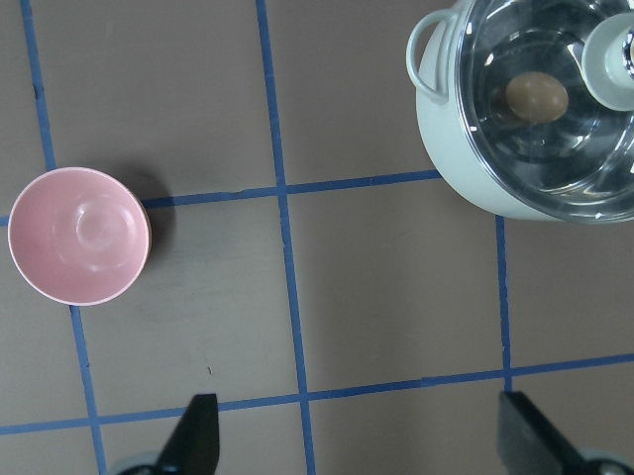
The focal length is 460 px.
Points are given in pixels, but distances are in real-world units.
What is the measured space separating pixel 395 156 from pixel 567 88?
0.597ft

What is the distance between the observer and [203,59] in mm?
480

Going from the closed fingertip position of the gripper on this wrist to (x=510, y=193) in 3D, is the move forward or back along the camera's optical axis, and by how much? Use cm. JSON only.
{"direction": "forward", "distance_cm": 21.5}

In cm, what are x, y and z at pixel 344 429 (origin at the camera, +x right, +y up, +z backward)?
(2.7, -22.6, -53.4)

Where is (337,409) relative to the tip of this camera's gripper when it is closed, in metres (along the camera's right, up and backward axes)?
(0.007, -0.142, -0.370)

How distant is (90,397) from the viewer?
51.7 centimetres

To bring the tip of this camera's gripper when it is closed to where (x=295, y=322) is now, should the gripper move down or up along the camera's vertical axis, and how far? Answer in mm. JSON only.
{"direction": "down", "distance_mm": 38}

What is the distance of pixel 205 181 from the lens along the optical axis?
0.49m

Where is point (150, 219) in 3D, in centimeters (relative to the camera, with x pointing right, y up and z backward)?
(-18.6, 1.9, -49.6)

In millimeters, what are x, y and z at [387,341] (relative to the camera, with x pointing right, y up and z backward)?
(76, -121, -524)

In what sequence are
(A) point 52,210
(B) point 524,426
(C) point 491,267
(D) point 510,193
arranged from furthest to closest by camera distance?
(C) point 491,267
(A) point 52,210
(D) point 510,193
(B) point 524,426

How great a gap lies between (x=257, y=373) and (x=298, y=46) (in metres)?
0.36

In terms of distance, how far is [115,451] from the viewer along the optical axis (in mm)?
525

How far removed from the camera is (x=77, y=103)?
18.89 inches

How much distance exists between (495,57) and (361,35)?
0.14 m

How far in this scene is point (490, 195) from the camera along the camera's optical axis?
1.364ft

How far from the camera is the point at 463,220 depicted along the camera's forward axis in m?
0.51

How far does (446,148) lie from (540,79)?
10.8 cm

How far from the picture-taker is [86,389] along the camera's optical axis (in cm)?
51.5

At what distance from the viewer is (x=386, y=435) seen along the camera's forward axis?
1.761 feet

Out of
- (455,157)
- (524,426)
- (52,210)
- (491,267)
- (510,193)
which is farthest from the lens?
(491,267)

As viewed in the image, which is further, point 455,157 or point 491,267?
point 491,267

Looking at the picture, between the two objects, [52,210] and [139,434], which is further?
[139,434]

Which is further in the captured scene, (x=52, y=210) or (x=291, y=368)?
(x=291, y=368)

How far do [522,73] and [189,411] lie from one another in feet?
1.46

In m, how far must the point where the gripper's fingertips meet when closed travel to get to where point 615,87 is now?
0.31

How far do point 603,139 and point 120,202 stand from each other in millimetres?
497
